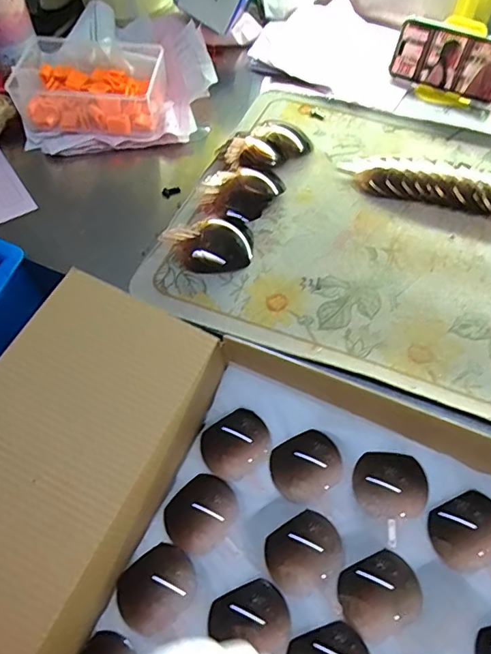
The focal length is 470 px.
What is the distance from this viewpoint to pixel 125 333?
420mm

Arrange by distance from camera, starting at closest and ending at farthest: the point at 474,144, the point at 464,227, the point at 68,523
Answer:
the point at 68,523 → the point at 464,227 → the point at 474,144

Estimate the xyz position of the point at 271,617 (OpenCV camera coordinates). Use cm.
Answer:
(2.3, 25.4, 41.5)

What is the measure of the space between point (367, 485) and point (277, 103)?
511 mm

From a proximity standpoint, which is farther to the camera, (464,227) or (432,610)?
(464,227)

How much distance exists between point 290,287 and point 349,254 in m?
0.078

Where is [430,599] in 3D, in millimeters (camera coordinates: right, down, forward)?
(155, 228, 392)

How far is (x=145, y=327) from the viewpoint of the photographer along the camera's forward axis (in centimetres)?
42.5

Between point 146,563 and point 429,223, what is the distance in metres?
0.449

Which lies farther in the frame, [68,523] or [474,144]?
[474,144]

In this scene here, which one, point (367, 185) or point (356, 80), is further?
point (356, 80)

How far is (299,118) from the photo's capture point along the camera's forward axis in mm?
639

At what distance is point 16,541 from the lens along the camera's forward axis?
361mm

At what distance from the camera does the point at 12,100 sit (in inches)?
24.19

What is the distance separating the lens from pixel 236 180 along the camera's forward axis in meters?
0.531

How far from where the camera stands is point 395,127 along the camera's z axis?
617mm

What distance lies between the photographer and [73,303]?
0.426 metres

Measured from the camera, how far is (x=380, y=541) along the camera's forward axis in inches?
16.20

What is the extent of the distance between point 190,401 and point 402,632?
258mm

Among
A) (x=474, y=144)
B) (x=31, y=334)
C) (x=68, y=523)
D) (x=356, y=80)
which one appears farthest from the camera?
(x=356, y=80)

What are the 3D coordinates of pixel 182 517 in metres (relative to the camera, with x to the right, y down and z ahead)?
(-0.059, 0.180, 0.450)

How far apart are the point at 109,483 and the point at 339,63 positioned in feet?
2.257

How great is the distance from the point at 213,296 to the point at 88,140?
29.7 cm
